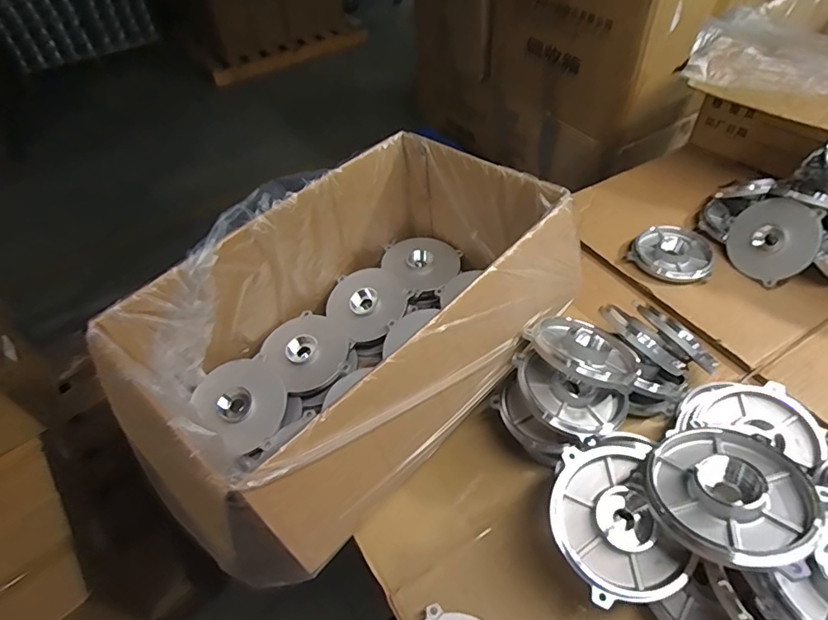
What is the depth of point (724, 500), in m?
0.352
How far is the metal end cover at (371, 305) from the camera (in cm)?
66.0
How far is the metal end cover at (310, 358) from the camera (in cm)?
61.4
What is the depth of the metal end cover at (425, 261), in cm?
71.1
